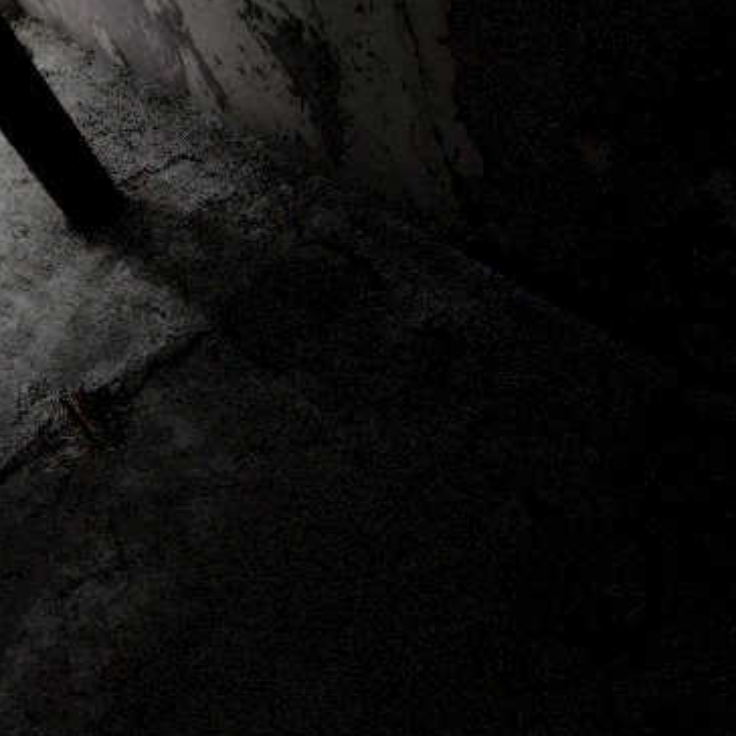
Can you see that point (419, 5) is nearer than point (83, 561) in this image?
Yes

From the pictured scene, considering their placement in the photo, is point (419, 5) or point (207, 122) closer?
point (419, 5)

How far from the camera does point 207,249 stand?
5.97m

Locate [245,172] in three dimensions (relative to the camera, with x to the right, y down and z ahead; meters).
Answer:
(-1.28, -2.04, 6.55)

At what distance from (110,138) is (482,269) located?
5.14m

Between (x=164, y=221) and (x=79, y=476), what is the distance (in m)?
2.75

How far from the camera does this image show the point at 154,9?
653 cm

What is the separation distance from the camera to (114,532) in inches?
175

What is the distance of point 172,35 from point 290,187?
87.8 inches

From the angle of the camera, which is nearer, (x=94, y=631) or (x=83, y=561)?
(x=94, y=631)

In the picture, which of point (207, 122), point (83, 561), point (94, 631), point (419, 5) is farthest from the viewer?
point (207, 122)

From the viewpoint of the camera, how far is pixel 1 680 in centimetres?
404

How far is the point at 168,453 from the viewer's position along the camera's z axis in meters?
4.73

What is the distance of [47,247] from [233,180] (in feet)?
6.65

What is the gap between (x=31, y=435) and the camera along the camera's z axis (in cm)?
512

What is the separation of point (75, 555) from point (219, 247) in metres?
2.87

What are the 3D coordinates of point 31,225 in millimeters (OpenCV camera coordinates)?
(-3638, -1561, 6868)

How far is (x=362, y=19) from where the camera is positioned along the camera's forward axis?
4085 millimetres

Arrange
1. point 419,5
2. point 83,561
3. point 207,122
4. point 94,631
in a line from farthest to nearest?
point 207,122 > point 83,561 > point 94,631 > point 419,5

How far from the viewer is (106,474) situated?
4748 millimetres

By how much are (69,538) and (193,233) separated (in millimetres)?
2984

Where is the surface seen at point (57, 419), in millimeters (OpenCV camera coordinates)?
(-2467, 384, 5161)

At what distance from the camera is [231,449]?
4.62 meters
